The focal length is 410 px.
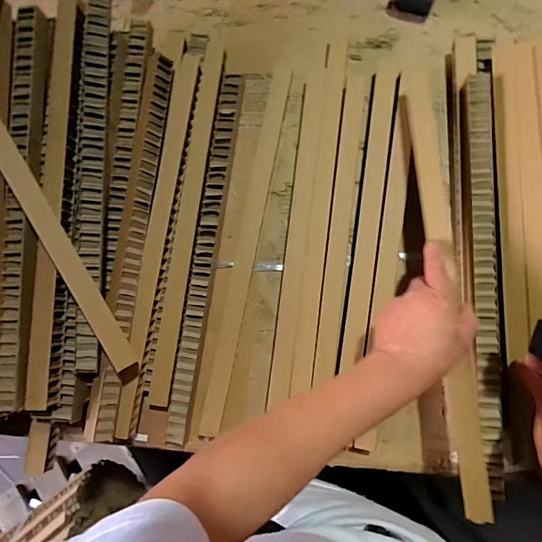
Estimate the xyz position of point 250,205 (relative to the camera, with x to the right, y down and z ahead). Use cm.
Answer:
(-2.7, -8.7, 54.6)

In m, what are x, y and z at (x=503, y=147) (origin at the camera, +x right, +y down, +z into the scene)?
(0.280, -0.149, 0.494)

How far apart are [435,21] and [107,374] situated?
637 mm

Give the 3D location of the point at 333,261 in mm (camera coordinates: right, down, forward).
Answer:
(79, -12, 519)

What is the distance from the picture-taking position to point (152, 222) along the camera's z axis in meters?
0.53

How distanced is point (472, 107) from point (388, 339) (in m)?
0.31

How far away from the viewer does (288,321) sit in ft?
1.67

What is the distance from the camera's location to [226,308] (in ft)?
1.71

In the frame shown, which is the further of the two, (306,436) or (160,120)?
(160,120)

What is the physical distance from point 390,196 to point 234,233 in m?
0.21

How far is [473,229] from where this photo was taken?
1.578ft

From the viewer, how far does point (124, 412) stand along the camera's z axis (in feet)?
1.59

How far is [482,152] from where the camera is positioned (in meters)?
0.49

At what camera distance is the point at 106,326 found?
17.45 inches

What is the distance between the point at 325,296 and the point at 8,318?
0.37m

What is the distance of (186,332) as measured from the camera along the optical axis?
52.8cm

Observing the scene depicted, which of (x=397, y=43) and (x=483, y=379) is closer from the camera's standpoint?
(x=483, y=379)

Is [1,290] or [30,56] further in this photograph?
[30,56]

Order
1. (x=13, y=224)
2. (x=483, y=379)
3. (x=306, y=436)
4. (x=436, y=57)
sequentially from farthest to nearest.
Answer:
(x=436, y=57) → (x=13, y=224) → (x=483, y=379) → (x=306, y=436)

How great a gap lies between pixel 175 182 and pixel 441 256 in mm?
336

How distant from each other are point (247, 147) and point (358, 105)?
0.16m

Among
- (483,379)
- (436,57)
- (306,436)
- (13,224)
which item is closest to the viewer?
(306,436)

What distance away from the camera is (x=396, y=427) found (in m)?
0.50
